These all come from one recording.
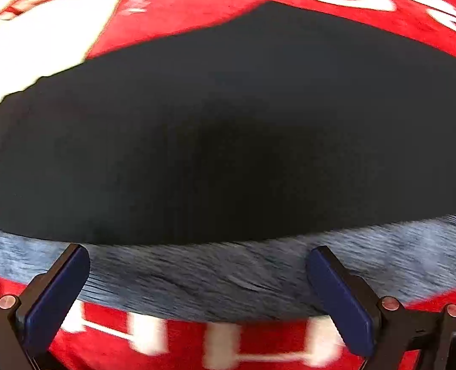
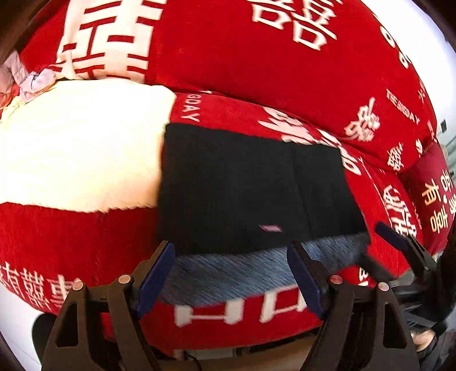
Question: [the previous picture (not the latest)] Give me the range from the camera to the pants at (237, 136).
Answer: The pants at (237, 136) sits 12.9 cm from the camera.

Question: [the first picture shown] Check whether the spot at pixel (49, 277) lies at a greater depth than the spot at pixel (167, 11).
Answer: No

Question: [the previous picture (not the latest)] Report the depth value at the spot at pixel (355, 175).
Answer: Seen from the camera, the spot at pixel (355, 175) lies at a depth of 11.7 cm.

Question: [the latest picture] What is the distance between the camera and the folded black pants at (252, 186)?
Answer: Seen from the camera, the folded black pants at (252, 186) lies at a depth of 21.1 cm.

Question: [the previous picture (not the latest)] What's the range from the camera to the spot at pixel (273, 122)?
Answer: The spot at pixel (273, 122) has a depth from the camera of 12.9 cm.

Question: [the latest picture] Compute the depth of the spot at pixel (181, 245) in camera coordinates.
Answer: The spot at pixel (181, 245) appears at a camera distance of 15.9 cm.

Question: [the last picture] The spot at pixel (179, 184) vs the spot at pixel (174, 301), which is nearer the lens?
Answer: Looking at the spot at pixel (179, 184) and the spot at pixel (174, 301), the camera sits closer to the spot at pixel (174, 301).

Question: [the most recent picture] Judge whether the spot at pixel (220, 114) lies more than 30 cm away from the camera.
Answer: Yes

